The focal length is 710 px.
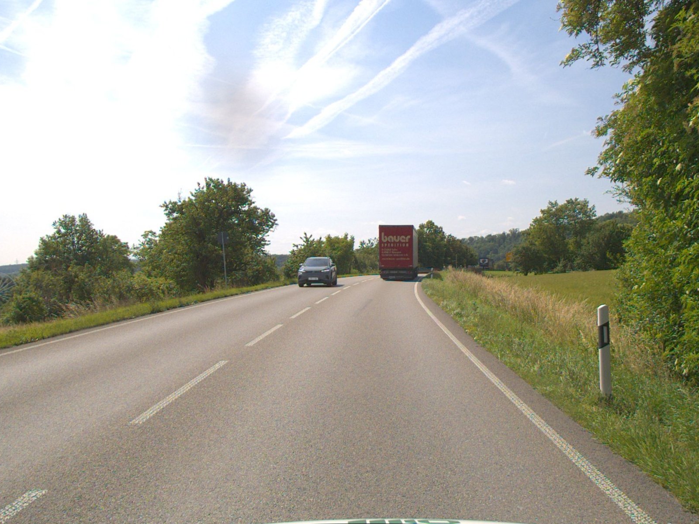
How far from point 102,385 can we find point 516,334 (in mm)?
7247

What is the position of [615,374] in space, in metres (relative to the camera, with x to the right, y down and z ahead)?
(3.40, 1.36, 8.94)

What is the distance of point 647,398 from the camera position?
720 centimetres

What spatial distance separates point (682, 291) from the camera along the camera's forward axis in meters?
9.49

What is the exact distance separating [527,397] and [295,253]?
2784 inches

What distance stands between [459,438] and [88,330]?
11182mm

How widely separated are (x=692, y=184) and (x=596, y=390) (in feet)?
7.97

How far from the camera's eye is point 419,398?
7.71 m

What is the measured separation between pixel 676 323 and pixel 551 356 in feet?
7.61

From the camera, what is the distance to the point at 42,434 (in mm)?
6075

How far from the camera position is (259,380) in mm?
8849

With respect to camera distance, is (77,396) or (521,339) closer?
(77,396)

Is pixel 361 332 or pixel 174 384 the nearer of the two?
pixel 174 384

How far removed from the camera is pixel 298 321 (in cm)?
1693

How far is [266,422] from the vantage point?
259 inches

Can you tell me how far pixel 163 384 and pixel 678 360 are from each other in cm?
672

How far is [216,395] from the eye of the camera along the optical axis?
7838 mm

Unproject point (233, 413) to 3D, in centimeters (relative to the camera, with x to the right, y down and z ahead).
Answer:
(-114, 142, 697)

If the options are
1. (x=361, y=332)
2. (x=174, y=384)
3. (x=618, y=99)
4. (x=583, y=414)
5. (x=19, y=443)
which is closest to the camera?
(x=19, y=443)

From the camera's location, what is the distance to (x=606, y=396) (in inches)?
305

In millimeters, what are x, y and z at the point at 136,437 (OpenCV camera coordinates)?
(-1800, 1415, 6033)

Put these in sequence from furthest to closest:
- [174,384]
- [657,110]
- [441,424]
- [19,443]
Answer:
[657,110] → [174,384] → [441,424] → [19,443]

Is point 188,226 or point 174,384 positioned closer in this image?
point 174,384
